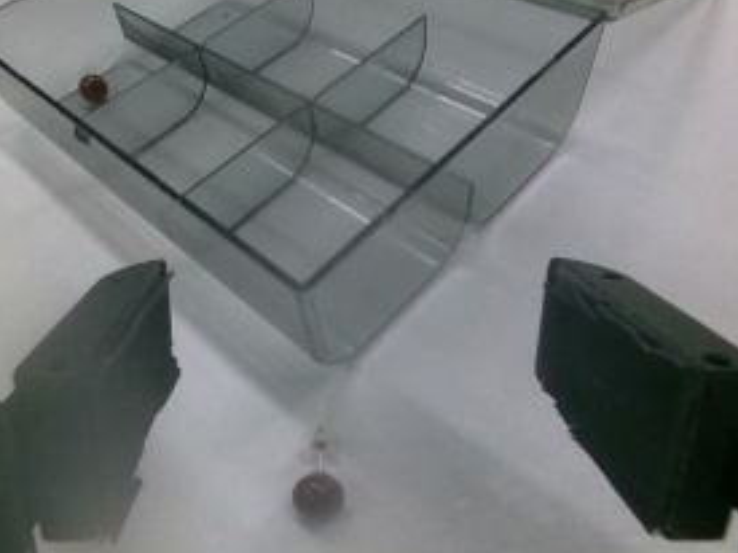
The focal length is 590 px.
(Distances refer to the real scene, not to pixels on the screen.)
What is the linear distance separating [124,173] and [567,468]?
13.2 cm

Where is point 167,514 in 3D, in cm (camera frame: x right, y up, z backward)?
(-4.8, -5.6, -13.5)

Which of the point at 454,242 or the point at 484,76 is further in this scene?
the point at 484,76

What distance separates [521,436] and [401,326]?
0.134ft

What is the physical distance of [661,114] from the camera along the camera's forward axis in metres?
0.206

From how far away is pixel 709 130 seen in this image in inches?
7.86

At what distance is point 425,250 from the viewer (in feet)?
0.507

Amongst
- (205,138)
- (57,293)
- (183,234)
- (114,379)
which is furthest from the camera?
(205,138)

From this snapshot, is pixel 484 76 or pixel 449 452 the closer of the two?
pixel 449 452

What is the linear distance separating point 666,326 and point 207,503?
107 mm

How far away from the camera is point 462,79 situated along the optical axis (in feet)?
0.718

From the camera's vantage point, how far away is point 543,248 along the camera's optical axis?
175 millimetres

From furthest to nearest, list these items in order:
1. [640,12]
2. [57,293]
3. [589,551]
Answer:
[640,12]
[57,293]
[589,551]

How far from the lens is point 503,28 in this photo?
19.3cm

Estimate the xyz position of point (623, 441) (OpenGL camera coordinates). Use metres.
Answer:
(0.033, -0.021, -0.080)

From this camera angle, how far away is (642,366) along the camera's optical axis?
7.6 centimetres

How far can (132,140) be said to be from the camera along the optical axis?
0.211m

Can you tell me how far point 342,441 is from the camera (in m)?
0.144

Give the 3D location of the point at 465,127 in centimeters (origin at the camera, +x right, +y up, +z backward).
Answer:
(3.3, 5.1, -20.4)

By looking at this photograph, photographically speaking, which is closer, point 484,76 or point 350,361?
point 350,361

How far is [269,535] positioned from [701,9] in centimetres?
24.7

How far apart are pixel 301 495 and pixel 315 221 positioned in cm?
8.6
